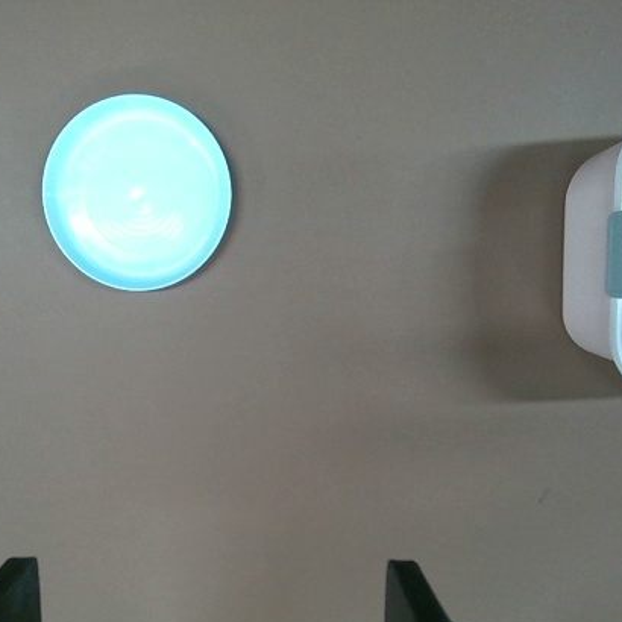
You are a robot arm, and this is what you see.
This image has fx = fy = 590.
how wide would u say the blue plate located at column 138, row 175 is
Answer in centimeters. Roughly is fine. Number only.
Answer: 18
